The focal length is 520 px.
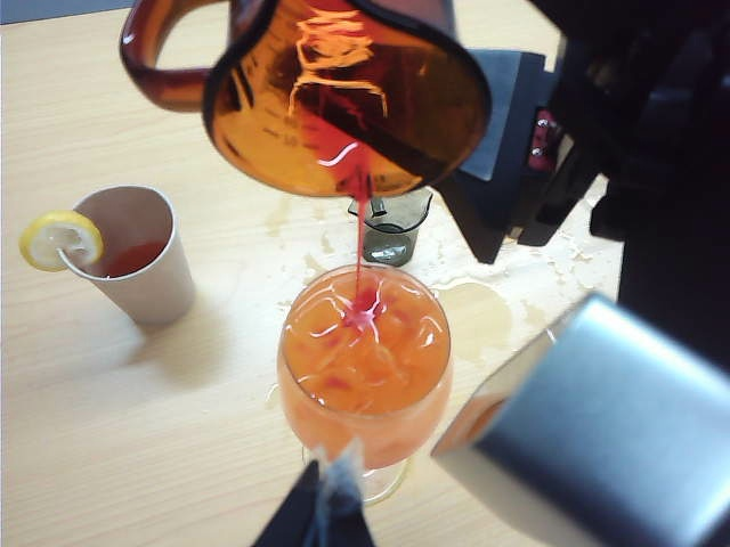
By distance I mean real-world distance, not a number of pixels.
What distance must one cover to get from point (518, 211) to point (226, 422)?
0.294m

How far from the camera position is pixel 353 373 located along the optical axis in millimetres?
192

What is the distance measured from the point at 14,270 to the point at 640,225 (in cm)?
47.0

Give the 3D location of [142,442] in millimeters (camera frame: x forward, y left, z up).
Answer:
(363, 162, -117)

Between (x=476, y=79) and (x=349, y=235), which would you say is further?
(x=349, y=235)

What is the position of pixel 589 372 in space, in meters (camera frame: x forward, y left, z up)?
(0.058, -0.024, -0.011)

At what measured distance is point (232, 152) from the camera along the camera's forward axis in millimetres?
117

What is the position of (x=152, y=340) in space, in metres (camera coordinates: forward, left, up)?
(0.401, 0.172, -0.050)

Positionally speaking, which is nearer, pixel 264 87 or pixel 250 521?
pixel 264 87

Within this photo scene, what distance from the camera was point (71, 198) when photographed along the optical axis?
1.523 feet

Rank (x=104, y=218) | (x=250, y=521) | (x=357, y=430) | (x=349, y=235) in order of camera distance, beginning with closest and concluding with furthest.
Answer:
(x=357, y=430) → (x=250, y=521) → (x=104, y=218) → (x=349, y=235)

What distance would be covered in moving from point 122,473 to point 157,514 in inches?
1.51

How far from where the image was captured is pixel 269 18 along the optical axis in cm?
9.2

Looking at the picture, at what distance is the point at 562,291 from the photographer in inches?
17.34

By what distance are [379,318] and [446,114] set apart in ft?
0.344

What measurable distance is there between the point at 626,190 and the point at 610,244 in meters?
0.386

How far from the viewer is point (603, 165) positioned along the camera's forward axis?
0.380 feet

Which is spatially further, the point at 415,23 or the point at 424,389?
the point at 424,389

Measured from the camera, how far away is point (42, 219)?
0.324 m

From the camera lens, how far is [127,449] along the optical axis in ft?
1.182

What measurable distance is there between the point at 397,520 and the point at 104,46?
565 millimetres

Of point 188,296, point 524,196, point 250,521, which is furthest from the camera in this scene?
point 188,296

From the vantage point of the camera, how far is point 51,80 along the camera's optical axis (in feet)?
1.768
